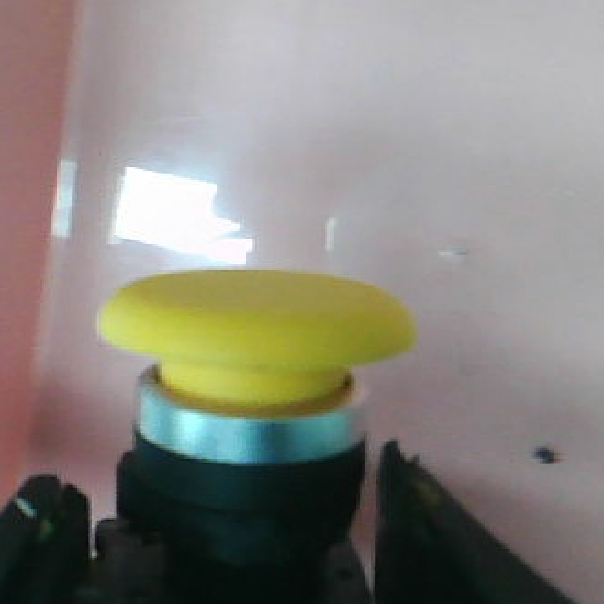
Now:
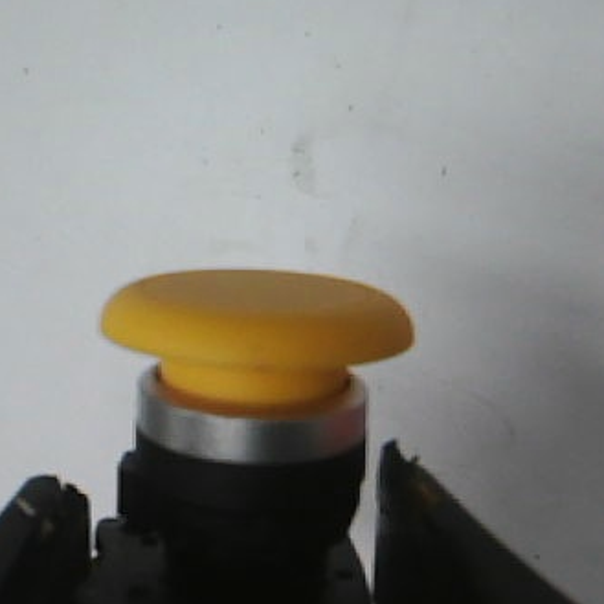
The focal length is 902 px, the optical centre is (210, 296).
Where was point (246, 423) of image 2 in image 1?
moved
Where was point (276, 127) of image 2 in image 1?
out of view
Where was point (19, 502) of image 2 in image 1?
on the gripper
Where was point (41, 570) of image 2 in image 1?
on the gripper
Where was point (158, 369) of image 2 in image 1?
moved
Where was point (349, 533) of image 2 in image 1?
on the gripper
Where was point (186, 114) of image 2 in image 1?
out of view
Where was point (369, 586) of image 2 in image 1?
on the gripper
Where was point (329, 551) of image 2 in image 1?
on the gripper
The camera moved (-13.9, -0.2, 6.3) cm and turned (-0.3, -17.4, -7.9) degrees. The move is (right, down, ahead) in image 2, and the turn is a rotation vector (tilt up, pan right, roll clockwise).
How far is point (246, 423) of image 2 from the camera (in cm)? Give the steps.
In image 1: it moved, so can't triangulate
Estimated depth ~ 9.6 cm
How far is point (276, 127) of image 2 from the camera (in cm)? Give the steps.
In image 1: out of view, so can't triangulate
Estimated depth ~ 24.6 cm
